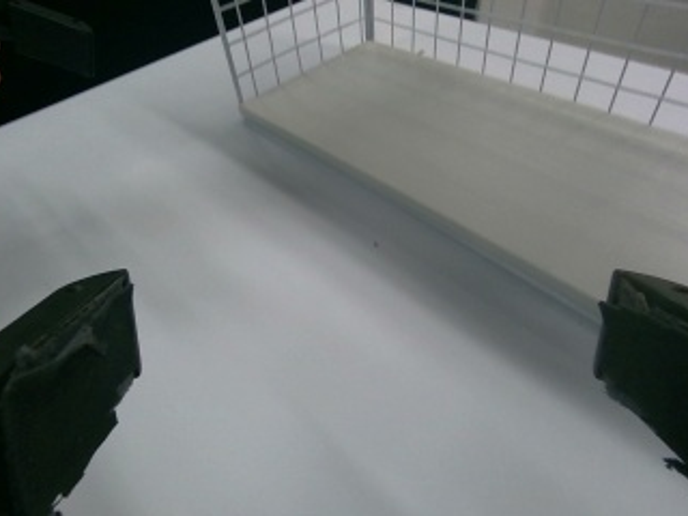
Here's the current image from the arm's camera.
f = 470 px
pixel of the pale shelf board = <536, 162>
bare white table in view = true
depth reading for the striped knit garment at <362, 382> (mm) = striped knit garment not visible
